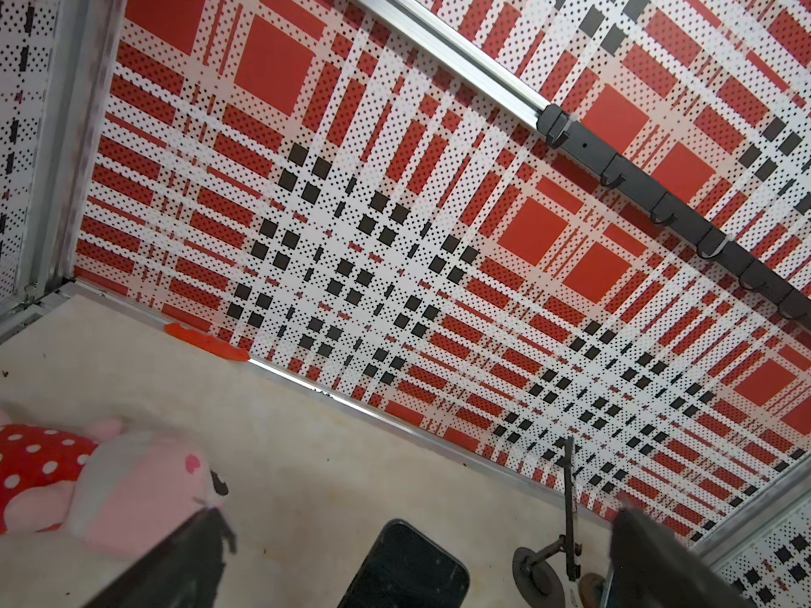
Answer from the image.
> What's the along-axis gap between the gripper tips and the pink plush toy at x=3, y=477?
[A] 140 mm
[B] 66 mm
A
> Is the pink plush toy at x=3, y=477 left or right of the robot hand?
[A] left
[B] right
A
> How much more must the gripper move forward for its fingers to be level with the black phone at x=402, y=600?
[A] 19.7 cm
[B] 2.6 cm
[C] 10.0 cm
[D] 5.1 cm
C
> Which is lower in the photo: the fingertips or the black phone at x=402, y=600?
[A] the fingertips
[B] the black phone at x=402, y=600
B
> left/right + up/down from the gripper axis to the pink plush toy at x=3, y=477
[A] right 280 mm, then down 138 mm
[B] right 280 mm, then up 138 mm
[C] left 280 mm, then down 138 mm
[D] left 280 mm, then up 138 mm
C
